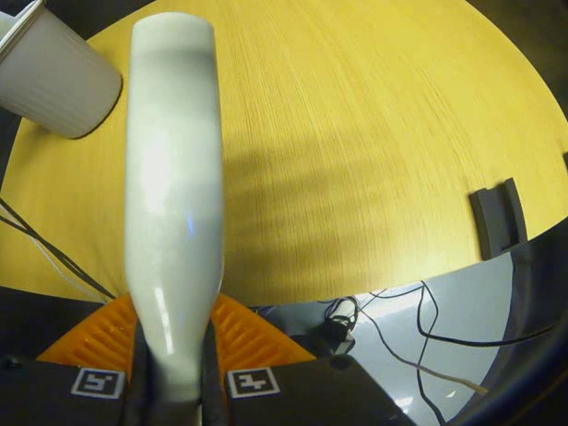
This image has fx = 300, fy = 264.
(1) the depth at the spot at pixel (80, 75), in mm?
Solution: 320 mm.
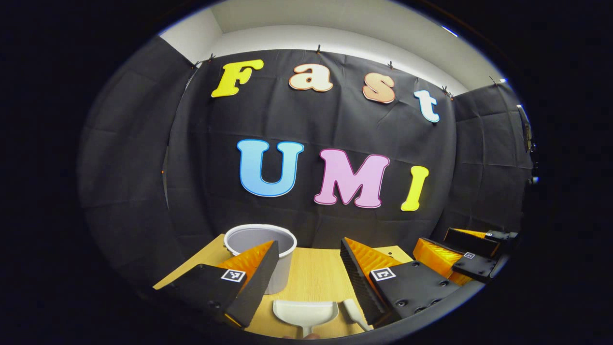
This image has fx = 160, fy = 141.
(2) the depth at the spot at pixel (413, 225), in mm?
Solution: 585 mm.
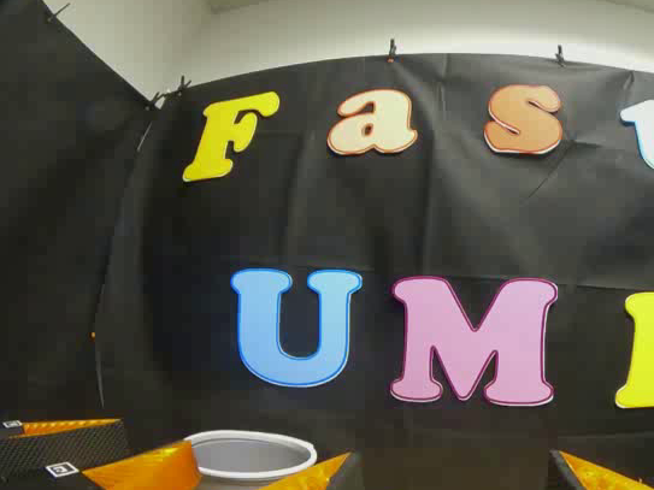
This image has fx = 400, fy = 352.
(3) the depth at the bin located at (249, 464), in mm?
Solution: 579 mm.
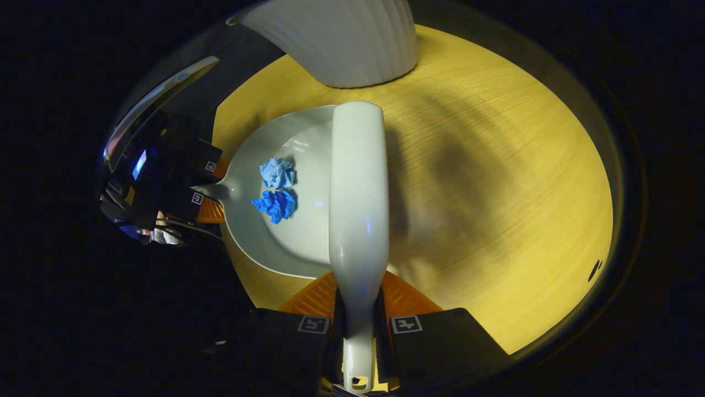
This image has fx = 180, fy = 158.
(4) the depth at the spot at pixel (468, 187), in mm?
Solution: 150 mm.
